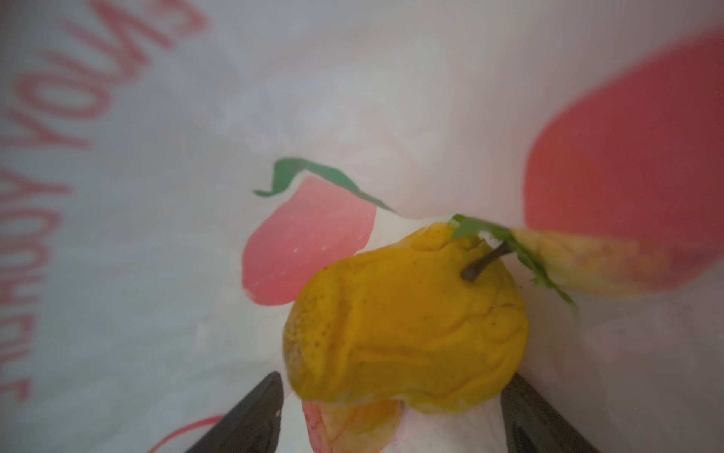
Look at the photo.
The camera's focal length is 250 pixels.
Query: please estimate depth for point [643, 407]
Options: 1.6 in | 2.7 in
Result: 2.7 in
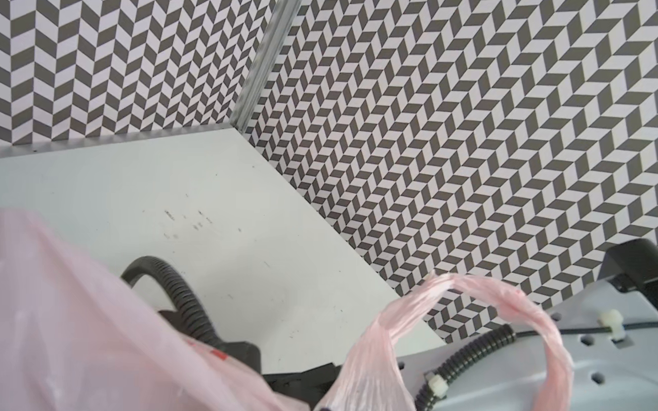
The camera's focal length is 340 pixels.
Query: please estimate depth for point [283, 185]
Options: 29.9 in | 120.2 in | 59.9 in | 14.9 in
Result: 29.9 in
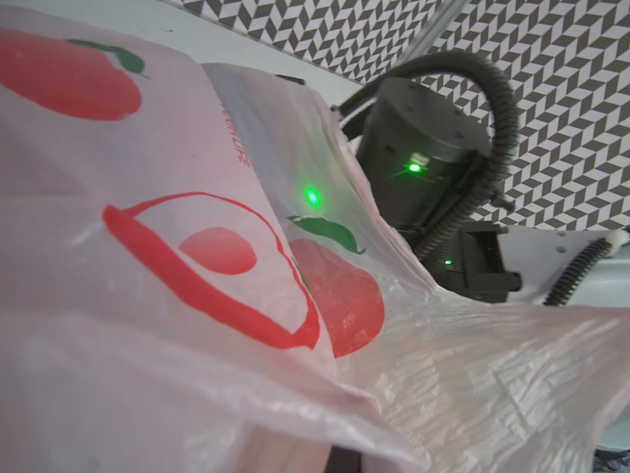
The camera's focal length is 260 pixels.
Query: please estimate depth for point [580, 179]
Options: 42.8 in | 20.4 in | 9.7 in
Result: 20.4 in
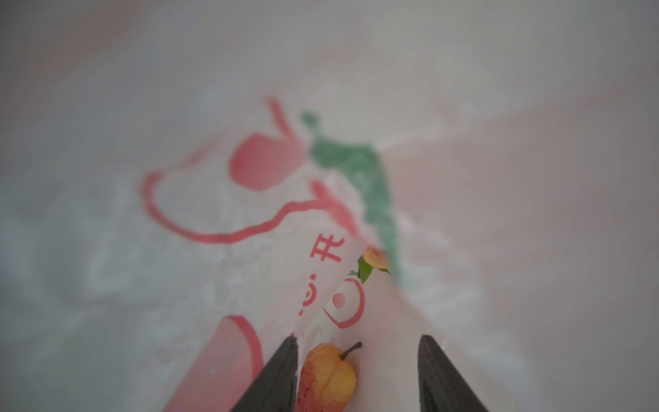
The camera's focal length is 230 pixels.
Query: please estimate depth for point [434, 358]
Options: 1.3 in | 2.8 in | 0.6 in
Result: 2.8 in
